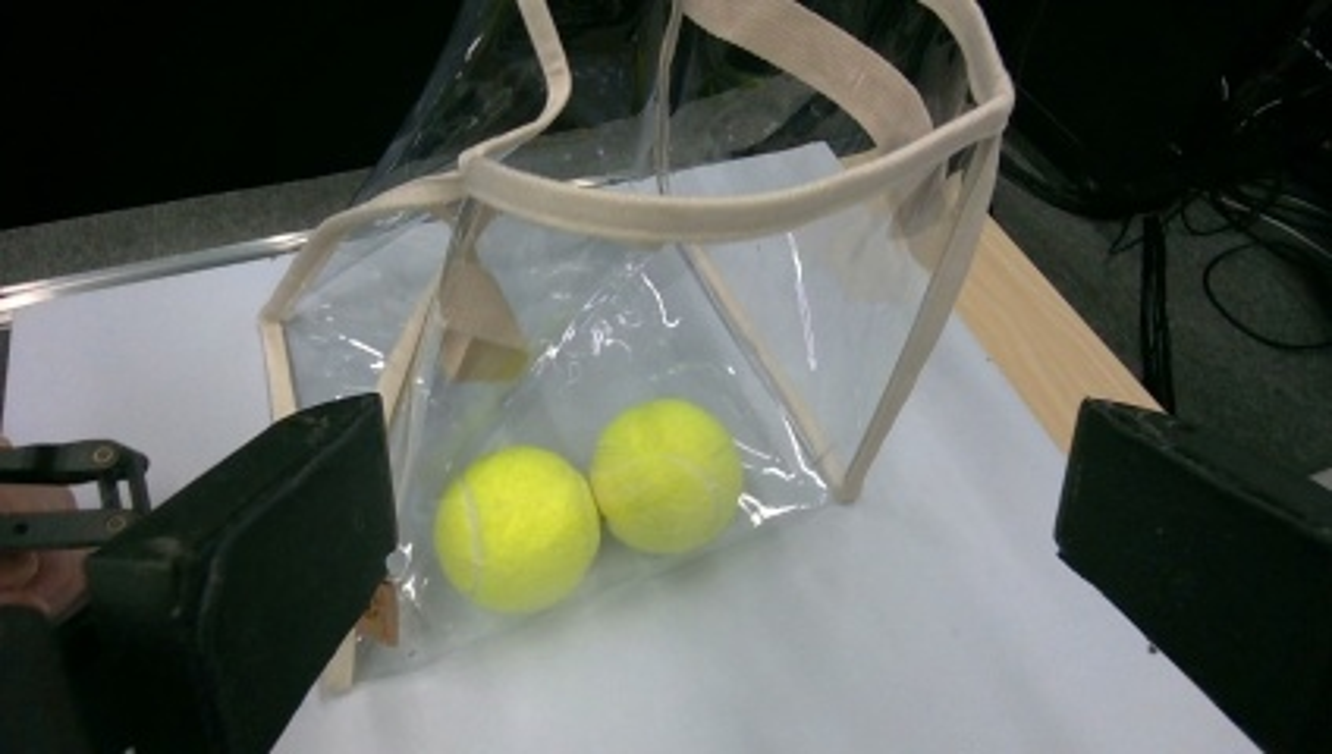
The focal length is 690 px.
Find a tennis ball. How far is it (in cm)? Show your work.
Position in the image: (516, 516)
Edges: (460, 589), (577, 471)
Apparent span = sqrt((577 - 460)**2 + (589 - 471)**2) = 166 px
Physical span ~ 6.3 cm
Distance from the camera = focal length * physical span / apparent span = 690 * 6.3 / 166 = 26.2 cm
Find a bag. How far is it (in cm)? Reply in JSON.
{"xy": [667, 215], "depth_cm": 14.3}
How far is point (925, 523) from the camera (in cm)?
33.4
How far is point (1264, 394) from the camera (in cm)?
119.4
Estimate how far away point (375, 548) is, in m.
0.08
